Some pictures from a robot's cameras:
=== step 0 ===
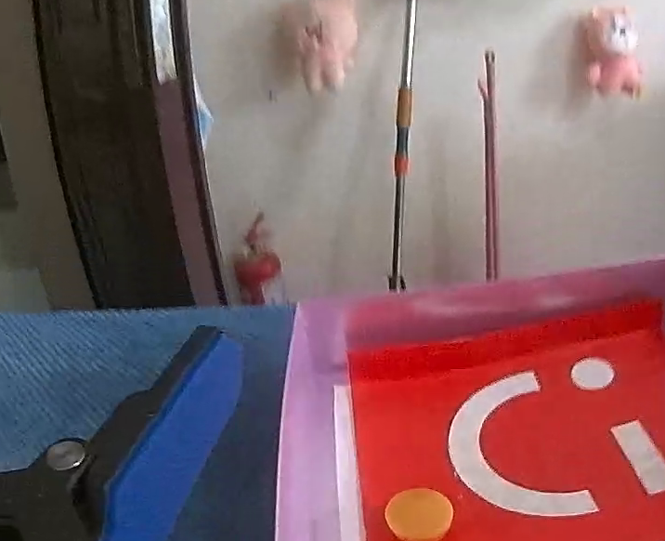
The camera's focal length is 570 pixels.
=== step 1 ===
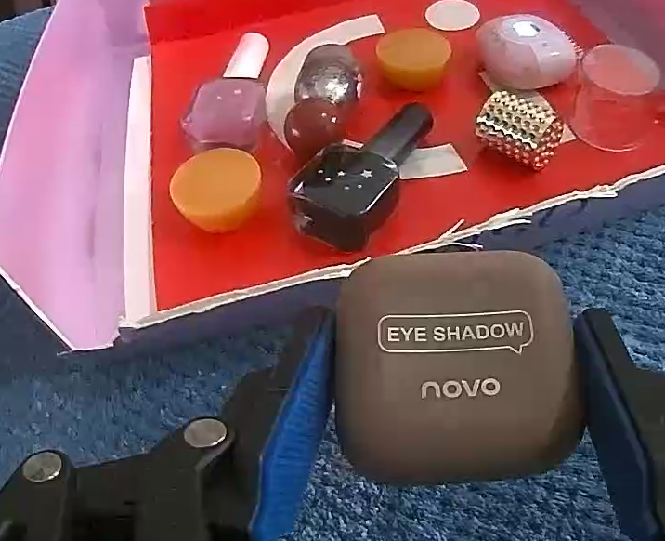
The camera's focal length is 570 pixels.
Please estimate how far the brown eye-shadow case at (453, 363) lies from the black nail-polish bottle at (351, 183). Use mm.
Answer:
Around 114 millimeters
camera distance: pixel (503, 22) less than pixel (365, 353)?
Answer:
No
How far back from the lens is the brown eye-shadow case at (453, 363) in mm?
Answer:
Around 103 millimeters
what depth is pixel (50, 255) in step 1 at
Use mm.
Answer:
Around 189 millimeters
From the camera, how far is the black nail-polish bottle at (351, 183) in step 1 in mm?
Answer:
Around 205 millimeters
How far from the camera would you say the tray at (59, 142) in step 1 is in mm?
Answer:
Around 217 millimeters
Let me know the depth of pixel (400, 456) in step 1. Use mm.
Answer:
Around 103 millimeters
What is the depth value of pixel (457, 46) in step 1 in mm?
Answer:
Around 285 millimeters
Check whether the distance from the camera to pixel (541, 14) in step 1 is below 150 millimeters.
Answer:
No
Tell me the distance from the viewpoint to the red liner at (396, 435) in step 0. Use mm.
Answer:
Around 381 millimeters
